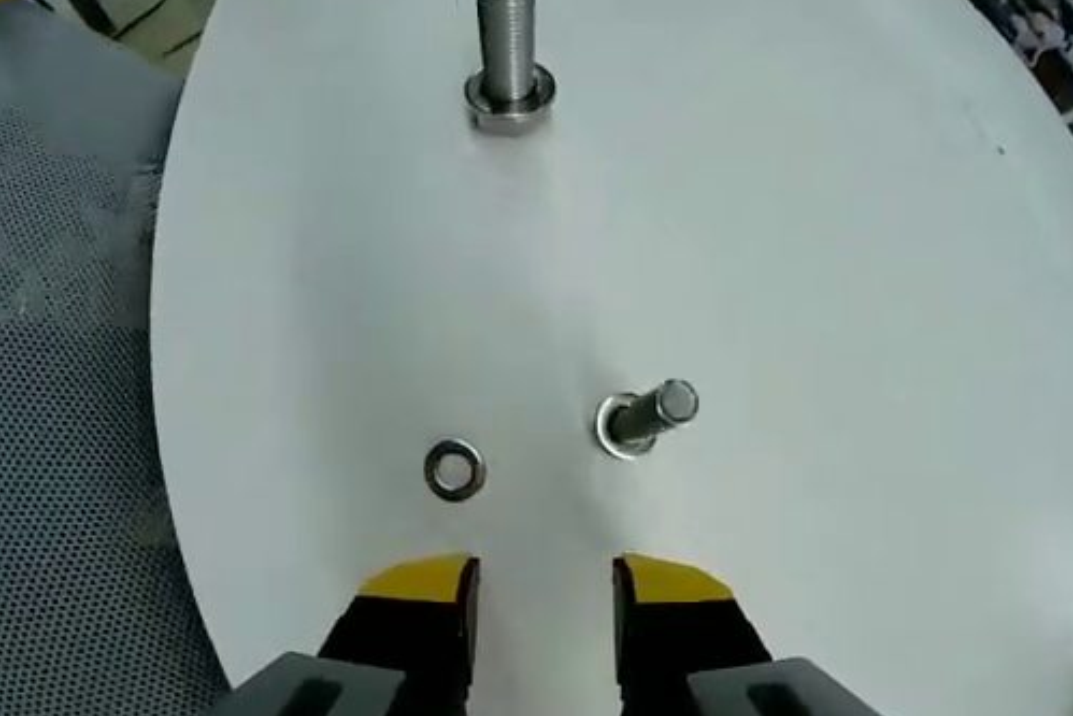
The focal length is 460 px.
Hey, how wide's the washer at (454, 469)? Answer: 1.9 cm
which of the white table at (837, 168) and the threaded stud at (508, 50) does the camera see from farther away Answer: The white table
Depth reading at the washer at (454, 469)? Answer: 14.3 cm
